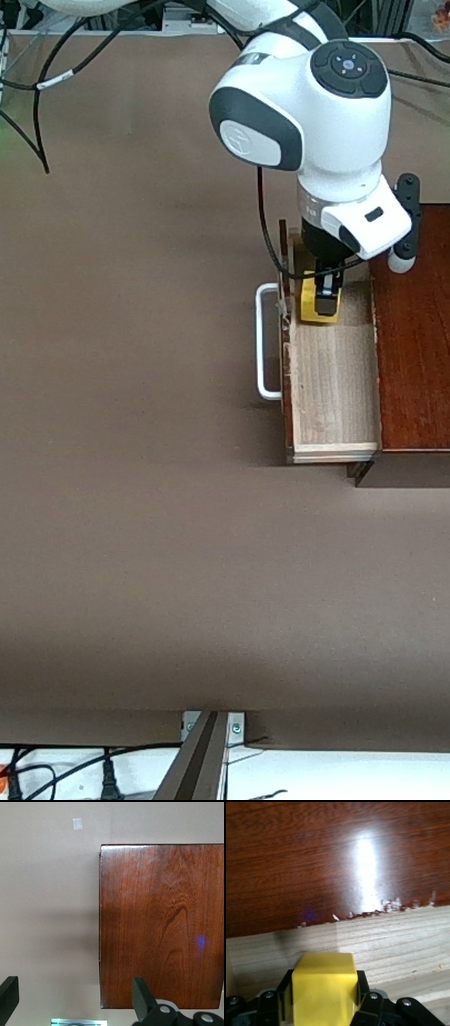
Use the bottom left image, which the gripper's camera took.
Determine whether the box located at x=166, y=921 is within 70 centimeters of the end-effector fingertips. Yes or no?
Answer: Yes
